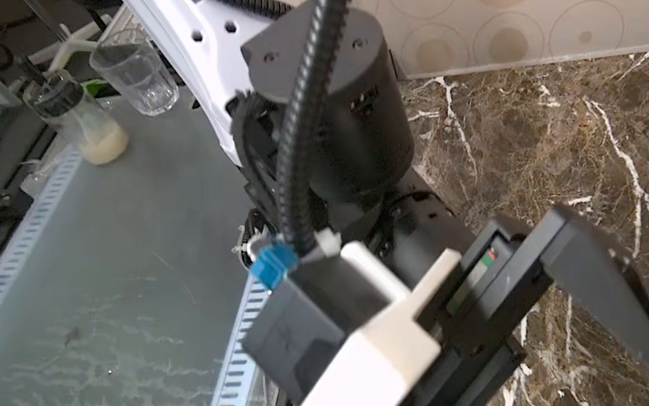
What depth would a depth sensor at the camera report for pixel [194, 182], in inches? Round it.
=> 28
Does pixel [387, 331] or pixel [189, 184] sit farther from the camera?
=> pixel [189, 184]
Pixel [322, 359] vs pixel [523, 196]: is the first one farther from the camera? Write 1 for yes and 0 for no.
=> 0
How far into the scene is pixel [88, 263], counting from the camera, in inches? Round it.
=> 27
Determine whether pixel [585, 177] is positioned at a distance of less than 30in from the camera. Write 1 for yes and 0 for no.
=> 1
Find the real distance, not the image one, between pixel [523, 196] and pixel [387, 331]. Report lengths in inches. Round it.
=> 17
